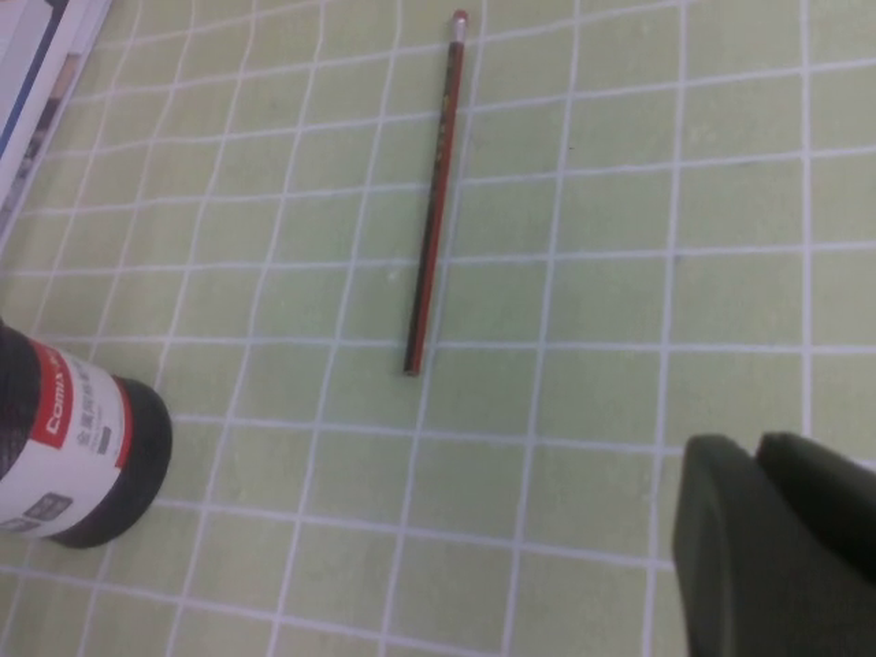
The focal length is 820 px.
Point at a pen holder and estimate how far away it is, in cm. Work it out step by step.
Position in the image: (75, 438)
Edges: (86, 363), (86, 548)
Apparent size = 548 - 363 = 185 px
Actual size ~ 8.4 cm
Distance from the camera = focal length * actual size / apparent size = 820 * 8.4 / 185 = 37.2 cm
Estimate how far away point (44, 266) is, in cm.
46.9
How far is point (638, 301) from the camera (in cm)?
32.3
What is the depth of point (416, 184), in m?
0.388
